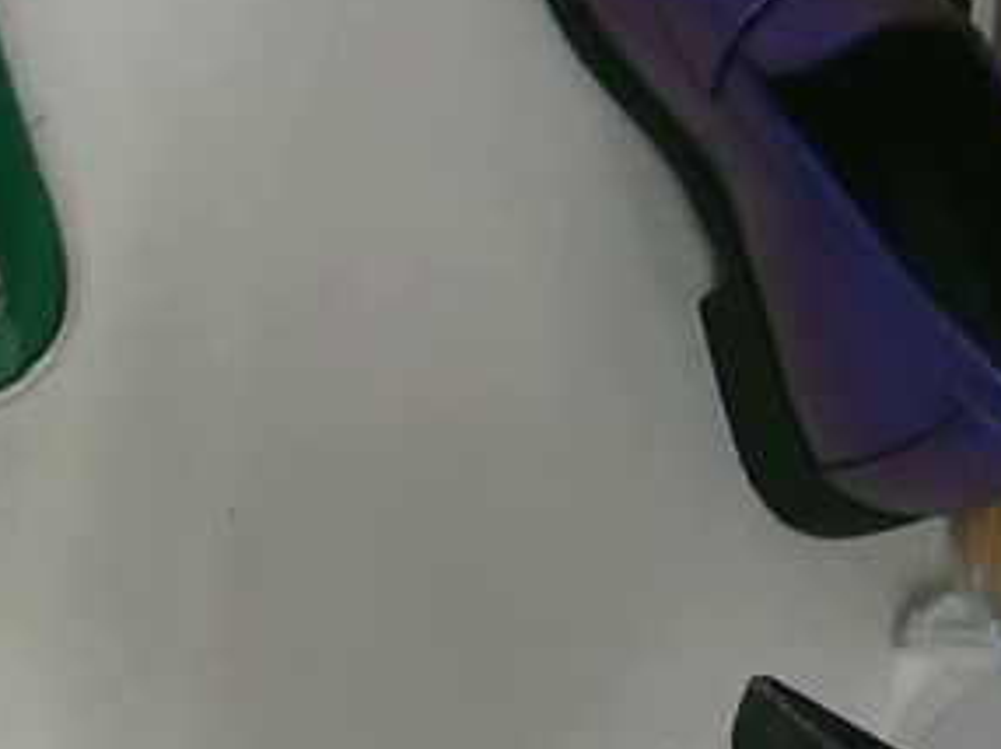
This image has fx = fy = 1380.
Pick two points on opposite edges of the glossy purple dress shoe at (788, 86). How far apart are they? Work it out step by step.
True size ≈ 9.7 cm
Opposite edges: (655, 142), (968, 11)
Size in the image = √((968 − 655)² + (142 − 11)²) = 339 px
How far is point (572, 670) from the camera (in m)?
0.41
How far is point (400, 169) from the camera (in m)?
0.41
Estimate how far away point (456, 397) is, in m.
0.40
